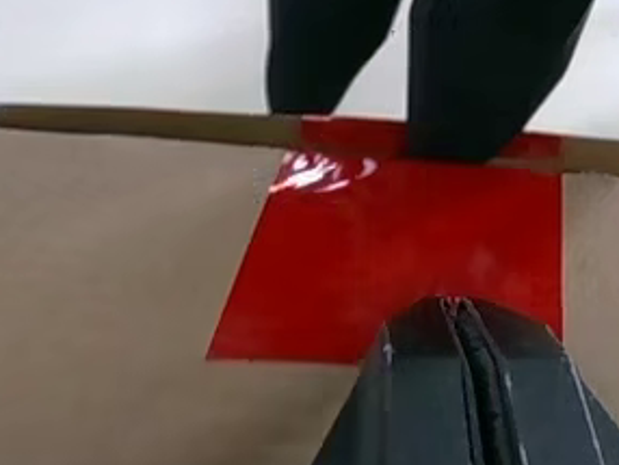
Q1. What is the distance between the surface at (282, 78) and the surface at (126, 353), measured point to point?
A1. about 3.1 inches

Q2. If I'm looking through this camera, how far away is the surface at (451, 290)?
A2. about 4.5 inches

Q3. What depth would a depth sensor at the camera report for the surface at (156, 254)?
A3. about 4.9 inches

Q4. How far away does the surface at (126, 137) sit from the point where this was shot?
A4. about 5.7 inches

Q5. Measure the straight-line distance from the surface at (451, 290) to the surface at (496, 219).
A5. about 0.6 inches

